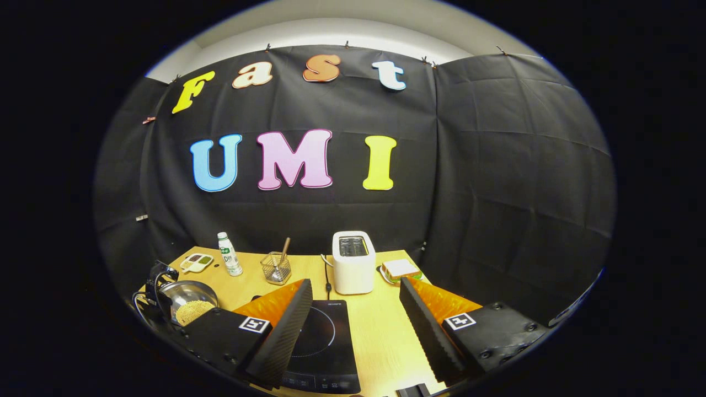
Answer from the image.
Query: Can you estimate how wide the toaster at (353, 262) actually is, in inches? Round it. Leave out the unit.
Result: 5
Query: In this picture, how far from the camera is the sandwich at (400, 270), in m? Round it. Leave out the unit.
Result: 0.56
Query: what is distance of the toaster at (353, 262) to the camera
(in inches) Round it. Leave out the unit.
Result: 18
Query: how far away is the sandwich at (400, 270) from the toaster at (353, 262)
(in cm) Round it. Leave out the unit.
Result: 20
